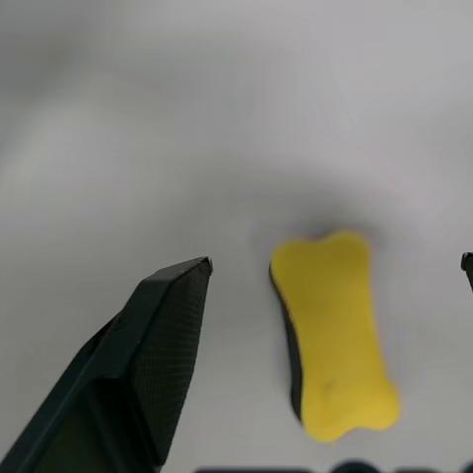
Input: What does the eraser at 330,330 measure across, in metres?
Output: roughly 0.034 m
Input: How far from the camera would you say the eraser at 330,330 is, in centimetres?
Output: About 14.3 cm.
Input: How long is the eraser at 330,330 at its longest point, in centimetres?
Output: 7.1 cm end to end.
